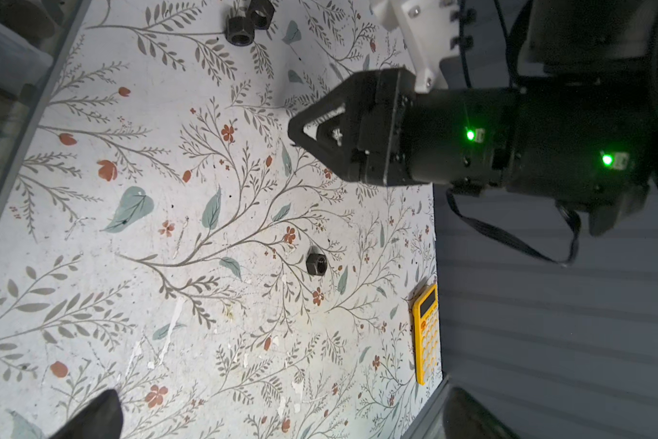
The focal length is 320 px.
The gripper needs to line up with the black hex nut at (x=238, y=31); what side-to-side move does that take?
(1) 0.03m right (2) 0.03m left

2

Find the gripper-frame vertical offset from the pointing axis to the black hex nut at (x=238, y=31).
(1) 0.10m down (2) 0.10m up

2

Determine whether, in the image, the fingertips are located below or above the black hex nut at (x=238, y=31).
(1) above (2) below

2

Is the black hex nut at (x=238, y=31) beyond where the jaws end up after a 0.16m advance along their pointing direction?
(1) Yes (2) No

1

